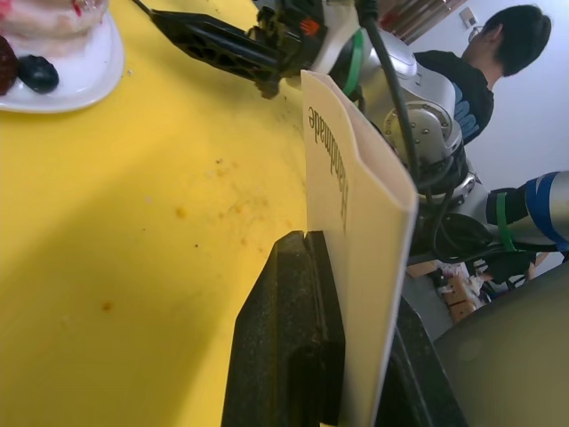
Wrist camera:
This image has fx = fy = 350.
Along the camera's viewing axis, the spot at <236, 280> is 19.6 centimeters out.
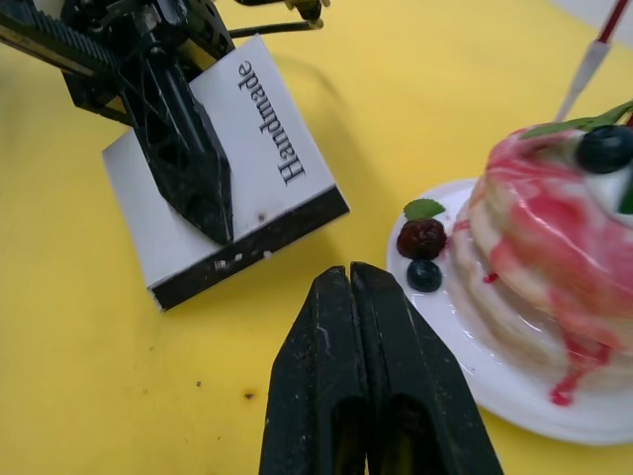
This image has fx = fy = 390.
Along the camera's viewing axis, the spot at <232, 154> is 14.7 centimeters out.
